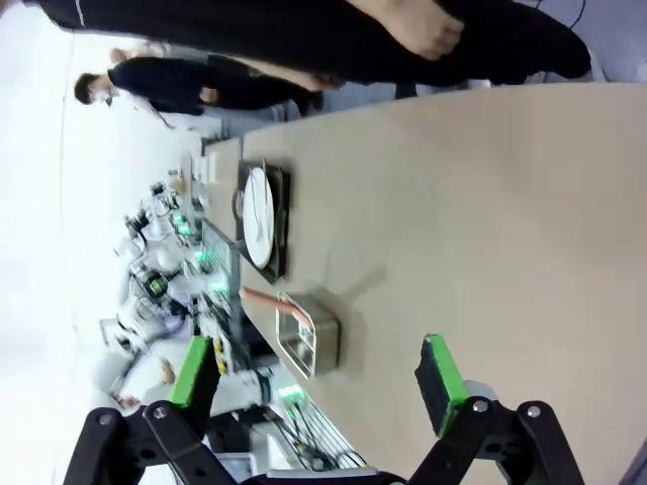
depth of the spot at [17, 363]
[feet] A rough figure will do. Looks like 12 feet.
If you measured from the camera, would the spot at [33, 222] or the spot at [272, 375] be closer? The spot at [272, 375], I think.
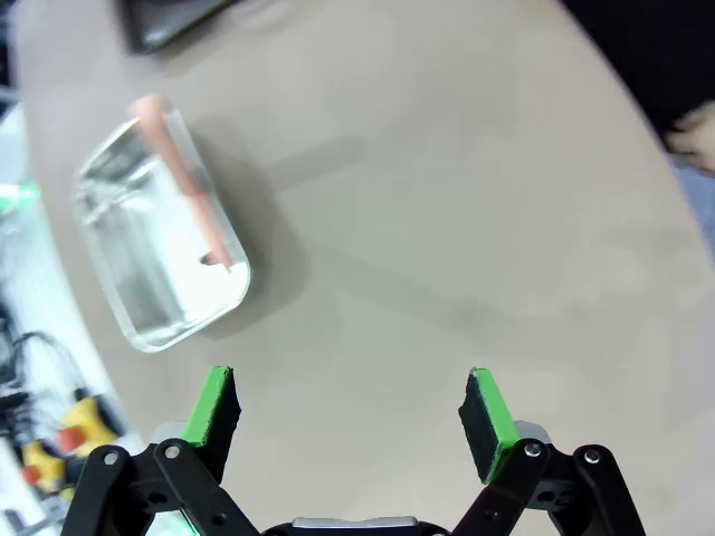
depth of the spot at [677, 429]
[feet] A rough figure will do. Looks like 1 foot.
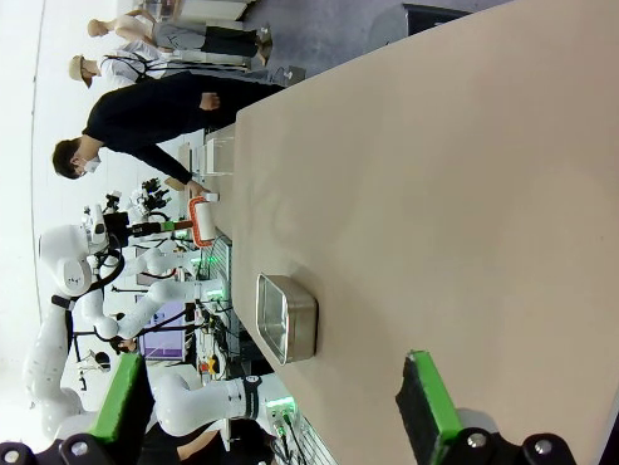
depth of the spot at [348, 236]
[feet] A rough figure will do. Looks like 2 feet.
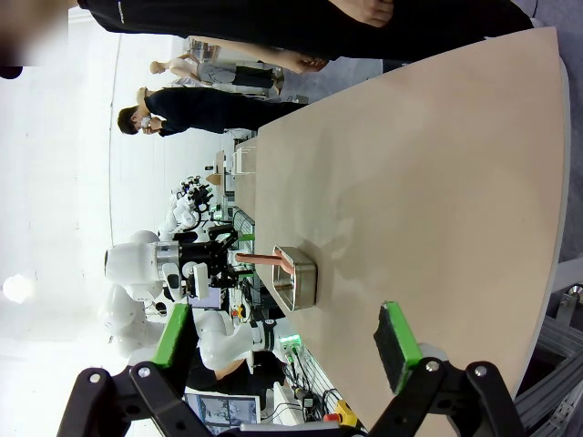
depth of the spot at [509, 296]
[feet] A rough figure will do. Looks like 1 foot.
